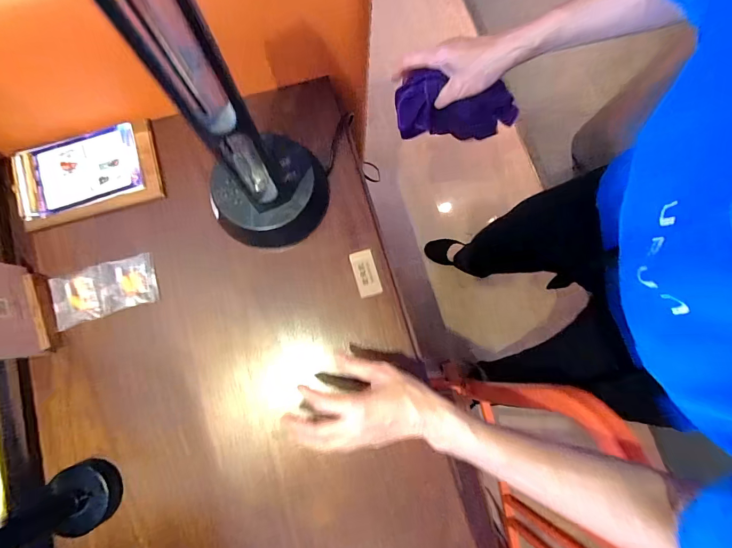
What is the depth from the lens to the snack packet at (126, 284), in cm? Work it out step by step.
Edges: (100, 292), (157, 277)
Actual size parallel to the image plane ≈ 7.5 cm
Apparent size = √((157 − 100)² + (292 − 277)²) = 59 px
Focal length ≈ 370 px
Distance = focal length × actual size / apparent size = 370 × 7.5 / 59 = 47.0 cm
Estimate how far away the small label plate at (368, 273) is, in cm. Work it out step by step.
Edges: (358, 251), (372, 296)
Actual size parallel to the image plane ≈ 6.3 cm
Apparent size = √((372 − 358)² + (296 − 251)²) = 47 px
Distance = focal length × actual size / apparent size = 370 × 6.3 / 47 = 49.6 cm
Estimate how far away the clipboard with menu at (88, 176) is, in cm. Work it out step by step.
Edges: (14, 193), (157, 155)
Actual size parallel to the image plane ≈ 19.9 cm
Apparent size = √((157 − 14)² + (193 − 155)²) = 148 px
Distance = focal length × actual size / apparent size = 370 × 19.9 / 148 = 49.7 cm
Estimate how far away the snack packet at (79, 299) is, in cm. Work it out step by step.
Edges: (73, 274), (83, 322)
Actual size parallel to the image plane ≈ 6.3 cm
Apparent size = √((83 − 73)² + (322 − 274)²) = 49 px
Distance = focal length × actual size / apparent size = 370 × 6.3 / 49 = 47.6 cm
